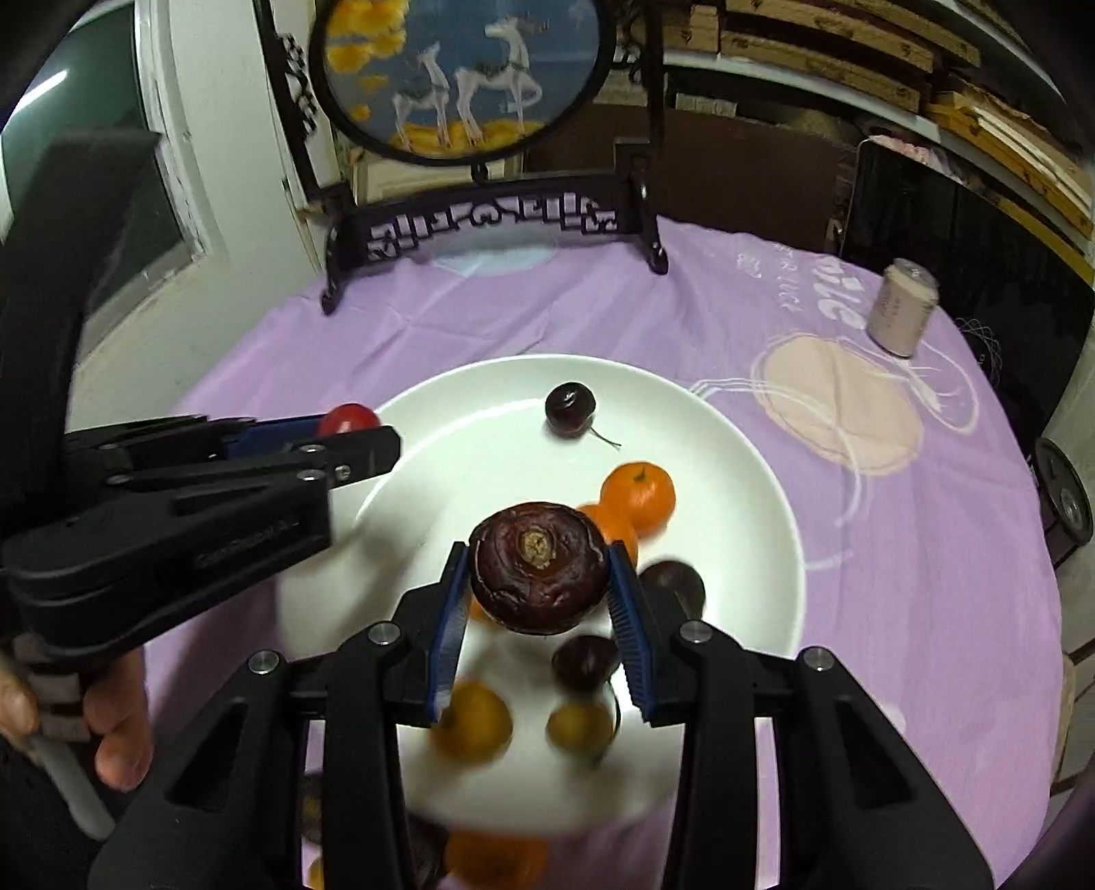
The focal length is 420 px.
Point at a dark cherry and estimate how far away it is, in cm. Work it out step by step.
Location: (570, 408)
Endpoints: (545, 410), (595, 410)
Size in pixels = 595 - 545 = 50 px
True size: about 2.9 cm
Depth = focal length * true size / size in pixels = 420 * 2.9 / 50 = 24.4 cm
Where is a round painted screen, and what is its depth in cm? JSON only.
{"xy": [480, 206], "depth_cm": 41.6}
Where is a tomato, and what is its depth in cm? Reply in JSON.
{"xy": [351, 418], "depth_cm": 15.3}
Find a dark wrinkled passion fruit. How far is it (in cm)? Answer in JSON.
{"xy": [539, 567], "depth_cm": 10.7}
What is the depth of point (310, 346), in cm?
37.7
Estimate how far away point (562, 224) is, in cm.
44.6
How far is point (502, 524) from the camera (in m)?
0.115
